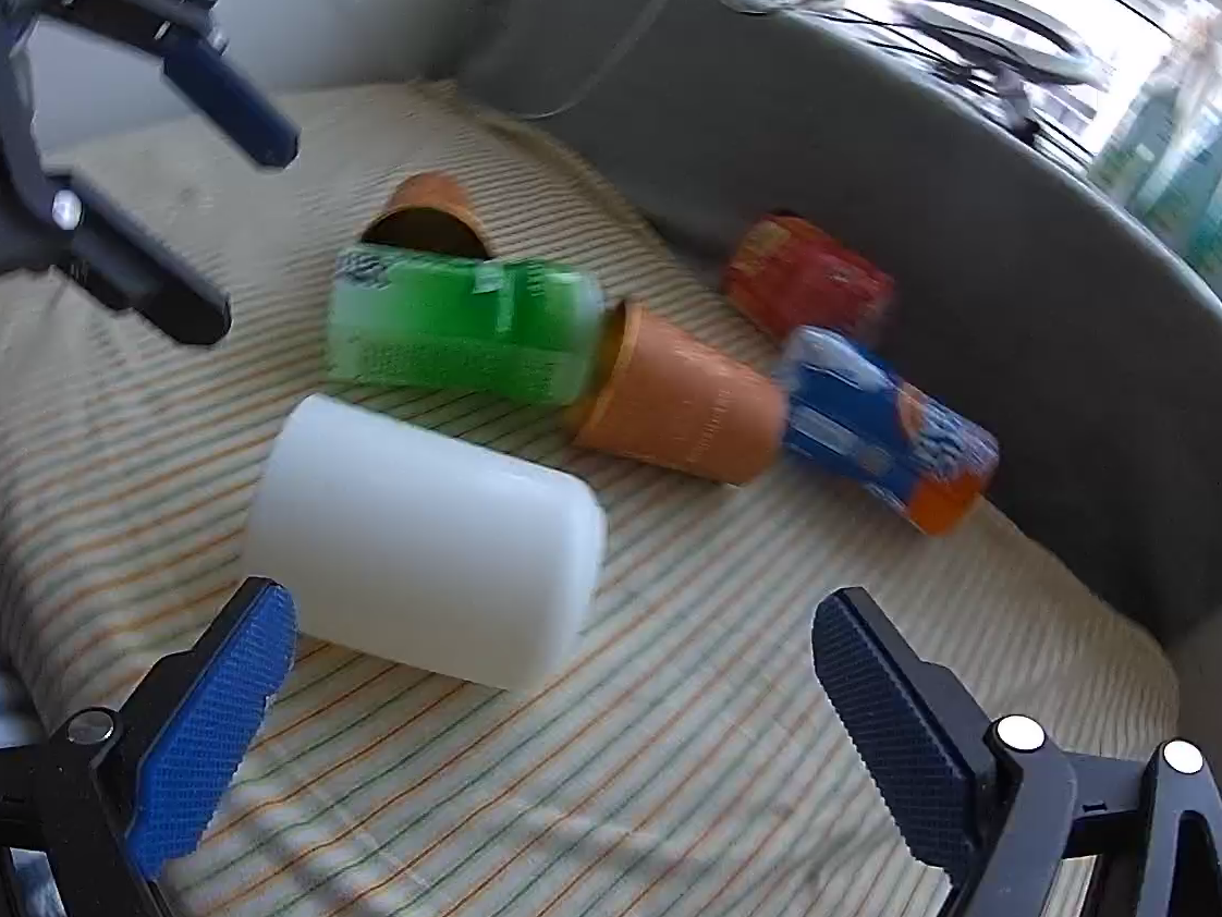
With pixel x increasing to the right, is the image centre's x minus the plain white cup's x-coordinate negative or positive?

positive

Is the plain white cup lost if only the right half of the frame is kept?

yes

